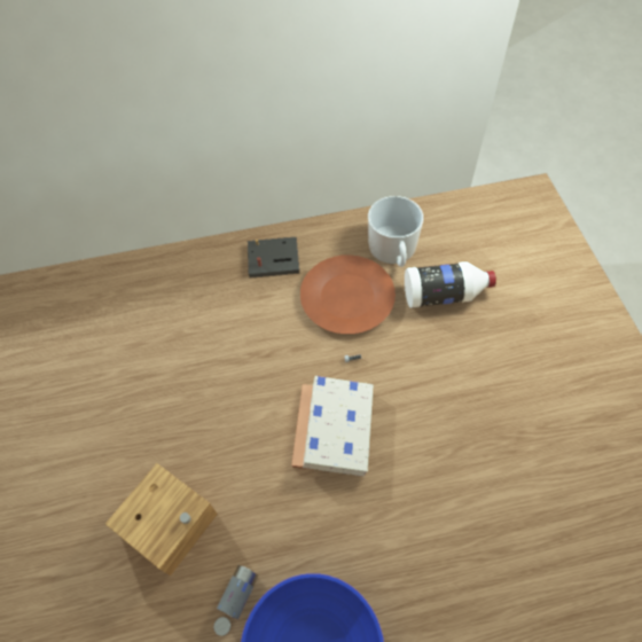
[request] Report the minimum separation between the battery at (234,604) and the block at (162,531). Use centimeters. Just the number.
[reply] 7.4
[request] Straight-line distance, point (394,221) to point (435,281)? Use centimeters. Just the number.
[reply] 19.5
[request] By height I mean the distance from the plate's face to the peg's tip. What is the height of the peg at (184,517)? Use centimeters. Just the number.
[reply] 1.2
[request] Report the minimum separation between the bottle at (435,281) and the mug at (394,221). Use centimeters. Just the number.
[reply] 1.4
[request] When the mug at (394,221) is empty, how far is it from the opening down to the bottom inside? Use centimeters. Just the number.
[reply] 7.7
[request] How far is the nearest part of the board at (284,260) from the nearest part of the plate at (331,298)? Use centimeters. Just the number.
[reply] 1.8
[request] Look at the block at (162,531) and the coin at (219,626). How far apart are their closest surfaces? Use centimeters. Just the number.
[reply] 9.2
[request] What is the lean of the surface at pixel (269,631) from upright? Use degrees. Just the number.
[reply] 58
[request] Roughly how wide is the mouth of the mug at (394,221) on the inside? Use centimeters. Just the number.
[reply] 9.6
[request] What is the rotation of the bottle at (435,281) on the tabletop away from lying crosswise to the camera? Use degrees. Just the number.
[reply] 6
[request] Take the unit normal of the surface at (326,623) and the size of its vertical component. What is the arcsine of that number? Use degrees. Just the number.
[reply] 88
